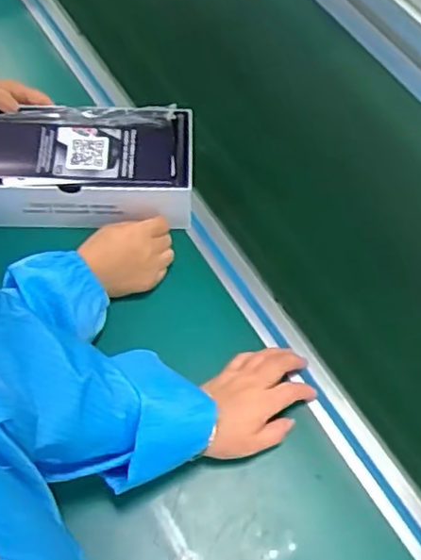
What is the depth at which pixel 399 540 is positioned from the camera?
57.7 cm

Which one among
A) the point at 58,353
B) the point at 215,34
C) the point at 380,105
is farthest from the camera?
the point at 215,34

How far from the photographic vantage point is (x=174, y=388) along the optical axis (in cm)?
56.0

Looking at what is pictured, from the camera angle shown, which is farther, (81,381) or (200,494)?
(200,494)

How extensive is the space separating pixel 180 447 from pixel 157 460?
0.076 feet

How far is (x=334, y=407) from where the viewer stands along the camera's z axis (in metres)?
0.653

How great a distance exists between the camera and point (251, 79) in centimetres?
121.2

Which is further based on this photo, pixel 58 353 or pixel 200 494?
pixel 200 494

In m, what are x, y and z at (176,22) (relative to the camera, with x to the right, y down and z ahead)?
(-0.067, -0.516, 1.267)

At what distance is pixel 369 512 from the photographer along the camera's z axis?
58.6 centimetres

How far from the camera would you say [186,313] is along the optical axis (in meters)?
0.679

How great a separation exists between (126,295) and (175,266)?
0.211 ft

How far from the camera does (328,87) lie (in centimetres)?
104.5

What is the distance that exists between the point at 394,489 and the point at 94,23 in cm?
115.2

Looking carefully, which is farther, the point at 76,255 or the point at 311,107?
the point at 311,107

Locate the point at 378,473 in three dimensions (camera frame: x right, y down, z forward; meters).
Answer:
(0.165, 0.190, 0.620)

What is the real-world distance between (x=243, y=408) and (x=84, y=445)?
16.0cm

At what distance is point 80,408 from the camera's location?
470 millimetres

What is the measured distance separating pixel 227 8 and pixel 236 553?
96.2cm

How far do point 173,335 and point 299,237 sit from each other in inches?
21.12

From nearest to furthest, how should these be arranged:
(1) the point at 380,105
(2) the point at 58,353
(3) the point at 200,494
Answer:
(2) the point at 58,353
(3) the point at 200,494
(1) the point at 380,105

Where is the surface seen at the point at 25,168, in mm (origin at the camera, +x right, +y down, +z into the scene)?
(-189, -114, 653)

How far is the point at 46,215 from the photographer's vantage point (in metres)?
0.701
